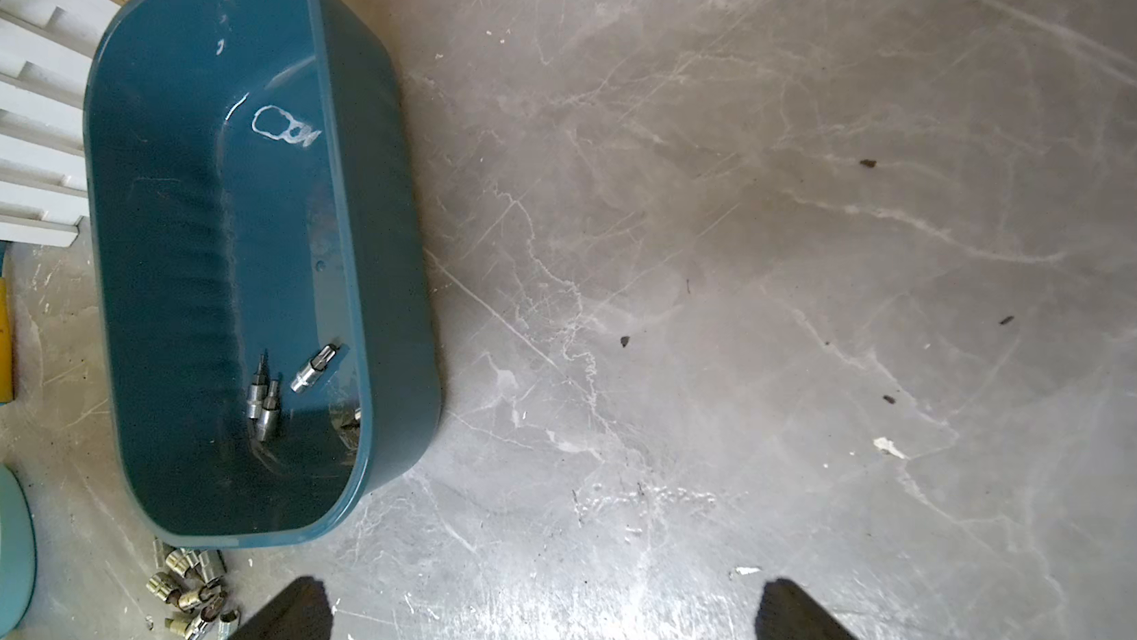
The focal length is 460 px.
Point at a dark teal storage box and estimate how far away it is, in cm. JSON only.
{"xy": [257, 236], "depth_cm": 28.3}
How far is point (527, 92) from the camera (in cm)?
22.2
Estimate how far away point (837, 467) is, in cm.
17.4
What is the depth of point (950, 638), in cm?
16.1
